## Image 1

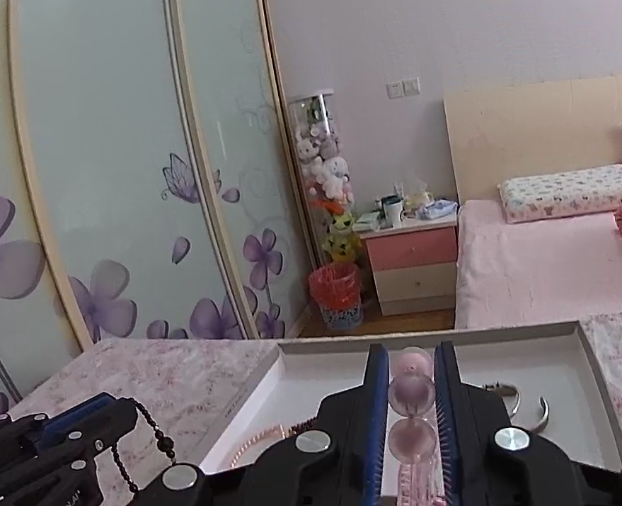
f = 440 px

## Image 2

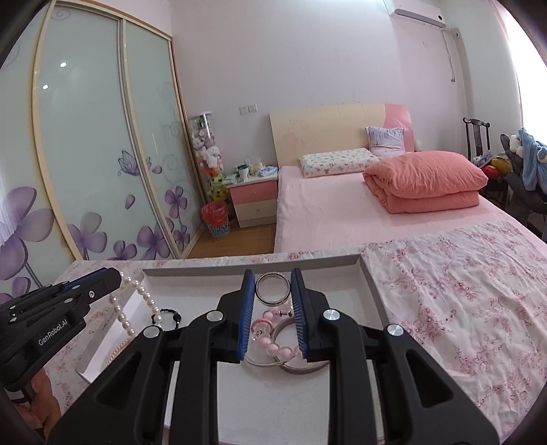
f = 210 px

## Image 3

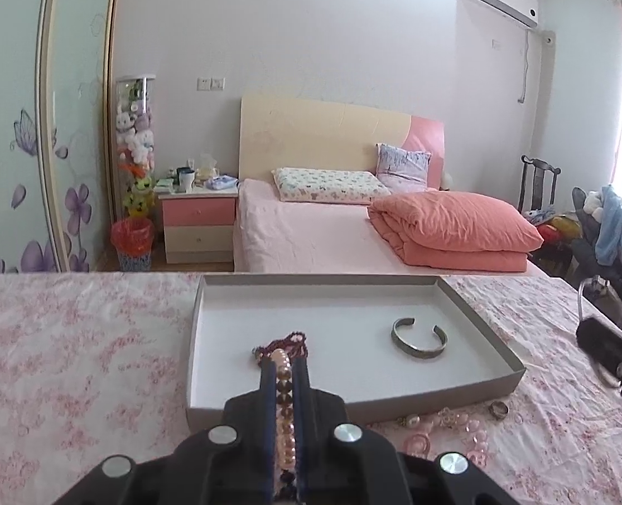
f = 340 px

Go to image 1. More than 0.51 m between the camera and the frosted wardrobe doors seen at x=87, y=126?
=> Yes
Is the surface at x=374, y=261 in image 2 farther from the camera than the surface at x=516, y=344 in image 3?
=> No
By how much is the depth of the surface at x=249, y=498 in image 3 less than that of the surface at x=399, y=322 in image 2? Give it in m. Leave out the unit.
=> 0.12
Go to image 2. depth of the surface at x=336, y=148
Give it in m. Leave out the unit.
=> 1.90
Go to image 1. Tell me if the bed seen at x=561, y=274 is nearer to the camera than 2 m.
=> Yes
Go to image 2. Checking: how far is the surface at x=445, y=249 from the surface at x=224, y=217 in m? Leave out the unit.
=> 1.82
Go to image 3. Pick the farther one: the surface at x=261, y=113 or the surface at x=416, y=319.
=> surface at x=261, y=113
